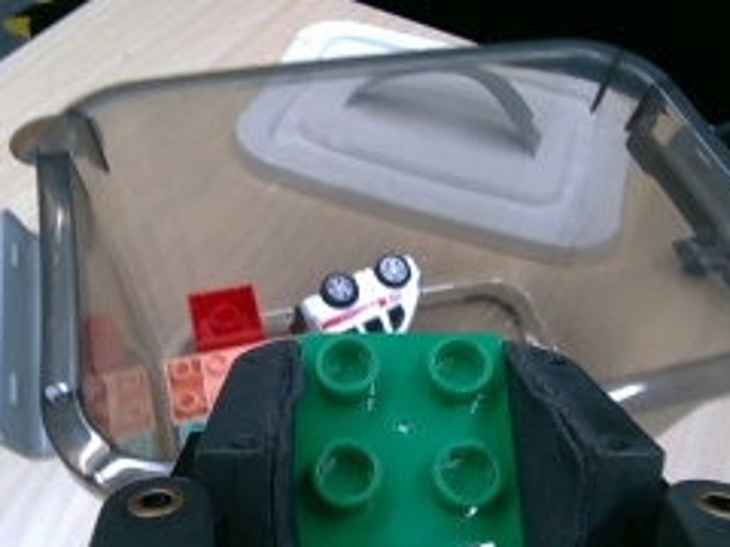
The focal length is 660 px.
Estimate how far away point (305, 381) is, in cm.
10.6
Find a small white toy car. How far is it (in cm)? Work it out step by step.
Pixel: (363, 302)
Edge pixels: (320, 294), (418, 294)
Size in the image = 418 - 320 = 98 px
True size ≈ 4.6 cm
Distance = focal length · true size / size in the image = 660 · 4.6 / 98 = 31.0 cm
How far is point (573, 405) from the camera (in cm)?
8.5
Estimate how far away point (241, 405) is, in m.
0.087
